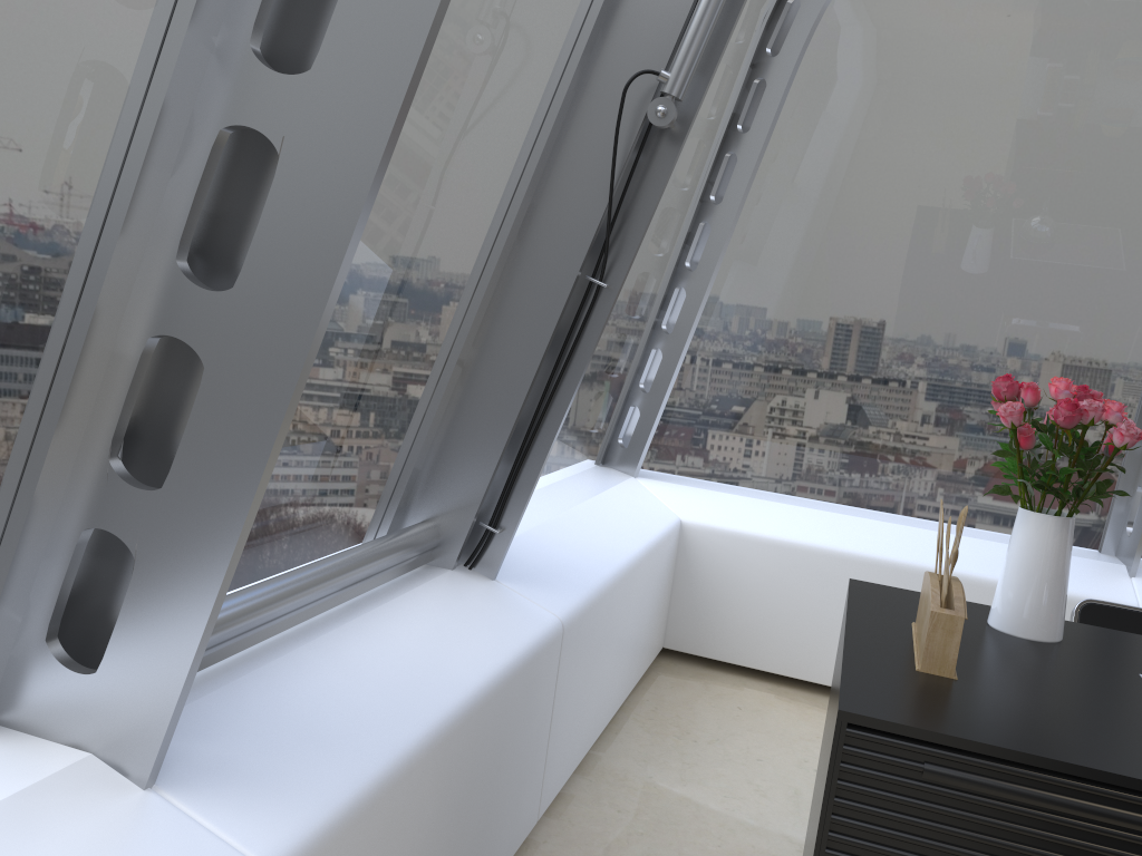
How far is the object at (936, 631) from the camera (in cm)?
205.5
